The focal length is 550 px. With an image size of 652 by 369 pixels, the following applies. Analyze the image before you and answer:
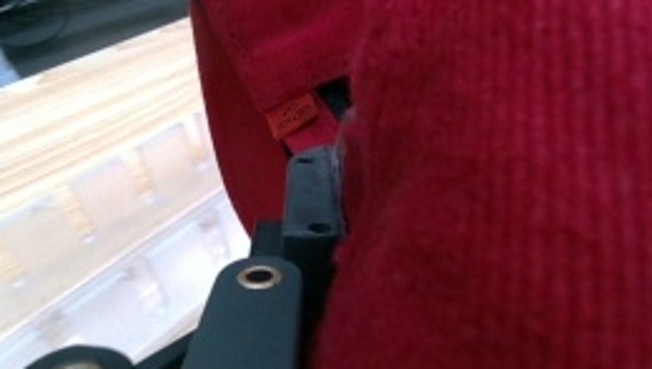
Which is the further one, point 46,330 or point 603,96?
point 46,330

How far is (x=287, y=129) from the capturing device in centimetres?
16.8

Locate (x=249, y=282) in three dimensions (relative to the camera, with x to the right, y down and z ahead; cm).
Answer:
(-1.1, 1.4, 8.1)

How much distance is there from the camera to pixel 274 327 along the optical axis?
7.2cm

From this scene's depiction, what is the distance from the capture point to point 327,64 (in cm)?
16.9

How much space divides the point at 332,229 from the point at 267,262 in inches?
0.57

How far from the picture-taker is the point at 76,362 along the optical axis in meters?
0.066

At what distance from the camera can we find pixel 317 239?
9.2 centimetres

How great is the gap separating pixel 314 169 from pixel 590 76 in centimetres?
7.1

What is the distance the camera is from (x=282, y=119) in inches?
6.58

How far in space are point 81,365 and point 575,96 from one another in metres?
0.062

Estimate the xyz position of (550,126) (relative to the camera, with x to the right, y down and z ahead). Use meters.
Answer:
(0.021, -0.005, 0.052)

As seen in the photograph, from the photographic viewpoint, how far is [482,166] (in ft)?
0.177

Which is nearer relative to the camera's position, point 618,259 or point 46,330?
point 618,259

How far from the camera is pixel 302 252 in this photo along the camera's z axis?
0.092 metres

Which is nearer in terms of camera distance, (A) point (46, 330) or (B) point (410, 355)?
(B) point (410, 355)

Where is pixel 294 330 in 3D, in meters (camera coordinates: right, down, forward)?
(-0.004, 0.019, 0.071)

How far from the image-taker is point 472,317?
5.4 centimetres

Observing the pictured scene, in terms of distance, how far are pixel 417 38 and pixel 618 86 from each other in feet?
0.071
